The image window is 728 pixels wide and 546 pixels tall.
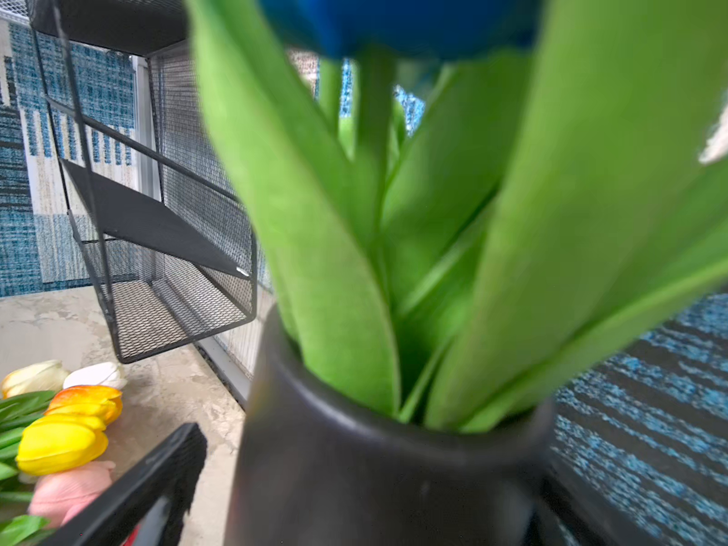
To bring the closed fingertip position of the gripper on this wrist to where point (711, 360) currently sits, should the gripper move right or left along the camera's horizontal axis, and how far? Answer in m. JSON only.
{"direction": "right", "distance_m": 0.150}

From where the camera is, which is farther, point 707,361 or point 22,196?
point 22,196

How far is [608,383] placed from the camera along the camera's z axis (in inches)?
6.21

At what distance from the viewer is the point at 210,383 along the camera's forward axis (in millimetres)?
345

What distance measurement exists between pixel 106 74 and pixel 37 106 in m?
0.106

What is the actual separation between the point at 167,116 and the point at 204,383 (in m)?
0.378

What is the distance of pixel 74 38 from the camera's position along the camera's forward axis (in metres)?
0.374

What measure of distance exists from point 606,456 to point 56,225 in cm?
73.1

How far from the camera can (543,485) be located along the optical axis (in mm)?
70

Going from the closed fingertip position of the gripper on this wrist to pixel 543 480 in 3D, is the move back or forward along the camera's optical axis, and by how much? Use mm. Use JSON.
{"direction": "back", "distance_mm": 24}

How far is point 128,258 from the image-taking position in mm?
573

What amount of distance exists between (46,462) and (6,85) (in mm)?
513

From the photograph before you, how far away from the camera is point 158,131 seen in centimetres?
47.7

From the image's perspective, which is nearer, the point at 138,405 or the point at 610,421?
the point at 610,421

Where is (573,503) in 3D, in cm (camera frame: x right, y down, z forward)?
(4.4, 4.6, 6.7)

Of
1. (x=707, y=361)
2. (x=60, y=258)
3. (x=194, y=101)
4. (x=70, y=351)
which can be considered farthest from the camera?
(x=60, y=258)

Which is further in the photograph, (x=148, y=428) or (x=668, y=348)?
(x=148, y=428)

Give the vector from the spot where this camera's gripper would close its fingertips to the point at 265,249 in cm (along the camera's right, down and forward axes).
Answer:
(-1.2, -5.3, -4.2)

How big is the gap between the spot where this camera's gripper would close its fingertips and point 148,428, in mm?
281

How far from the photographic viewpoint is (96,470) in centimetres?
21.3

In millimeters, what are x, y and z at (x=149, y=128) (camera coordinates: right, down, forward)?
(-355, -224, 489)

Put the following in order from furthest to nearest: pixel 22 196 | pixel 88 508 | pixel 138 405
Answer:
pixel 22 196
pixel 138 405
pixel 88 508

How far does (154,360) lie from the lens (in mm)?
361

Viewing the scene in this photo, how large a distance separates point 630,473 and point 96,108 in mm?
733

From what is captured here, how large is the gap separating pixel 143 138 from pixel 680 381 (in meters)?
0.681

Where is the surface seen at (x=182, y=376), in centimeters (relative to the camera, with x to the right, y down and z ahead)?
(-20.9, 11.1, 34.5)

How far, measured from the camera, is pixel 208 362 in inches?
14.96
